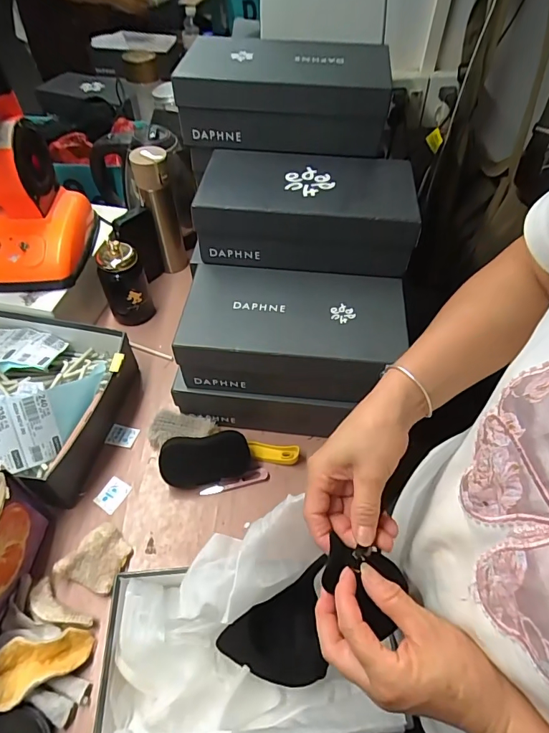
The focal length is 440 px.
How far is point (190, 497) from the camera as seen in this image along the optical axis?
63.5 centimetres

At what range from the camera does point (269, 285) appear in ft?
2.008

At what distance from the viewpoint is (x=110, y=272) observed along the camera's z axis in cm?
72.3

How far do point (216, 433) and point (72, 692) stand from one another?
0.341 m

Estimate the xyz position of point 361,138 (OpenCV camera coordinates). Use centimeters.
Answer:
(12.5, -32.8, 62.7)

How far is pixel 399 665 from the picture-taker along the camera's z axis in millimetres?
286

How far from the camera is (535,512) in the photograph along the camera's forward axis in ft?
0.807

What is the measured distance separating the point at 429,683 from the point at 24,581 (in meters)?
0.478

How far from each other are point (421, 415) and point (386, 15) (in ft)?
2.307

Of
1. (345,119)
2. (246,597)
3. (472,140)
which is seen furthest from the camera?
(472,140)

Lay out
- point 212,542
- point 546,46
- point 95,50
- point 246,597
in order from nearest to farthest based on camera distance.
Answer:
point 246,597 → point 212,542 → point 546,46 → point 95,50

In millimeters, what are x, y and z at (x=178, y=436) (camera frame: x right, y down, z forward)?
(-144, 104, 651)

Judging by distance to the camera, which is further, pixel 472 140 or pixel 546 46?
pixel 472 140

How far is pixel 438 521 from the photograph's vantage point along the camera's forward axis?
0.343 m

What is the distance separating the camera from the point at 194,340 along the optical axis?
546mm

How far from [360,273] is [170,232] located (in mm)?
422

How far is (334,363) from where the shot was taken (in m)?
0.543

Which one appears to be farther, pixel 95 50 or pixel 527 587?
pixel 95 50

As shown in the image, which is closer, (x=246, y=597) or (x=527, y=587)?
(x=527, y=587)

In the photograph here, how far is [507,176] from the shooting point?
0.821m

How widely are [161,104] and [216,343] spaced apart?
0.781 meters

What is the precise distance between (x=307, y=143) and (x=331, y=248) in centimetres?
17.7

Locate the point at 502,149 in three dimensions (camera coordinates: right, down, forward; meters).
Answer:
(0.454, -0.432, 0.870)
